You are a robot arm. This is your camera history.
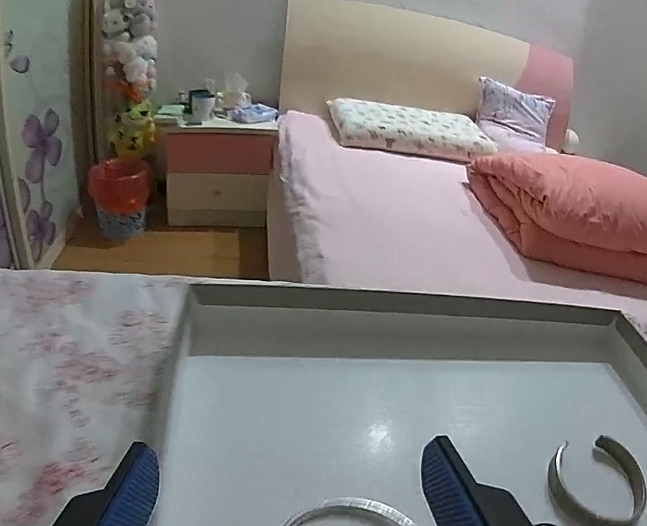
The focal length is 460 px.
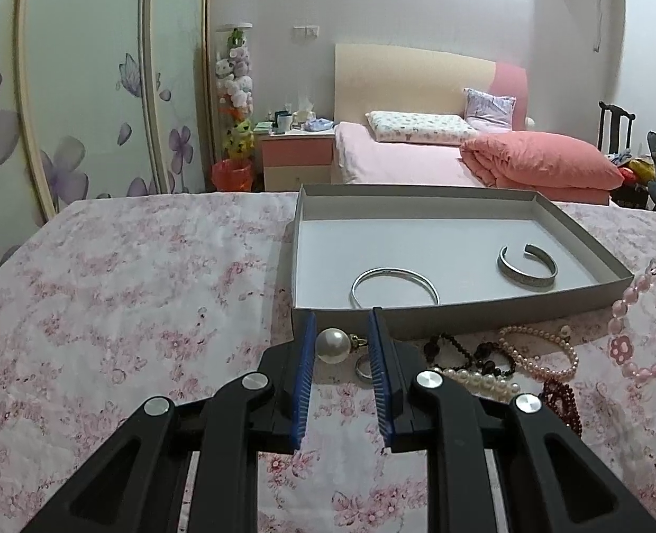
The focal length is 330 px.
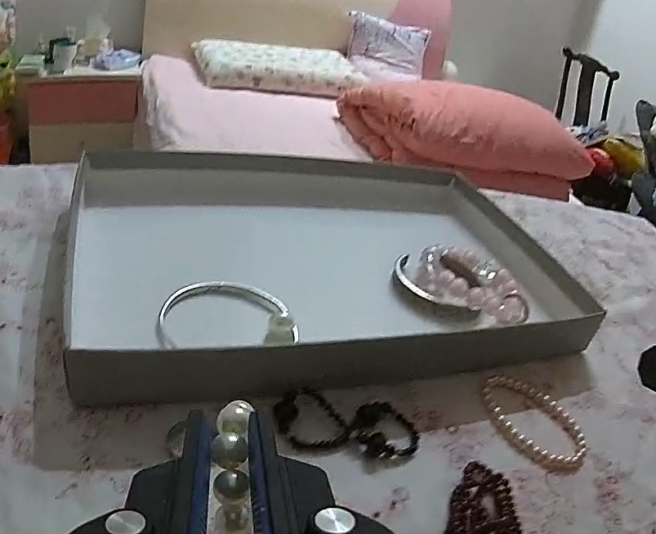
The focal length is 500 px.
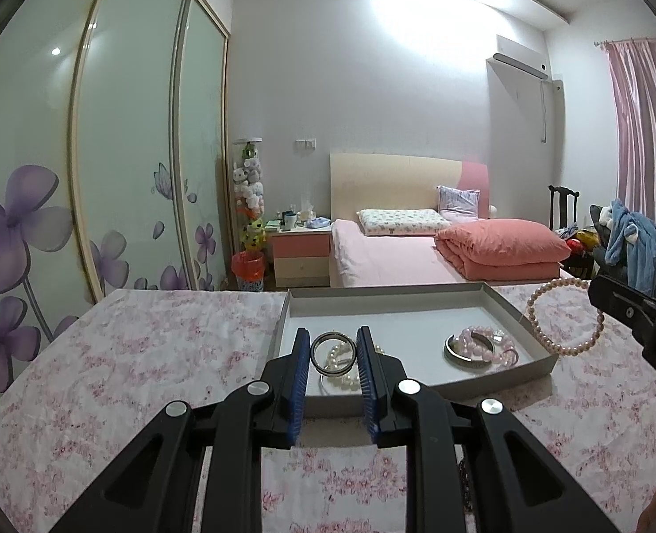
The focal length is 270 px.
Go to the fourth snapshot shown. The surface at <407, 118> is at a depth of 206.7cm.
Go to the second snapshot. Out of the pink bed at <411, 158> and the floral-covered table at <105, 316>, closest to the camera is the floral-covered table.
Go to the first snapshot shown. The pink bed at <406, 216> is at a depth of 126.8cm.
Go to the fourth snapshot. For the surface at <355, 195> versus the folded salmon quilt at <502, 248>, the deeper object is the surface at <355, 195>.
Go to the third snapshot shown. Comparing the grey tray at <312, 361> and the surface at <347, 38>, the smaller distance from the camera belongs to the grey tray at <312, 361>.
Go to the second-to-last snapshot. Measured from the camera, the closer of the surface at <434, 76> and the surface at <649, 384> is the surface at <649, 384>.
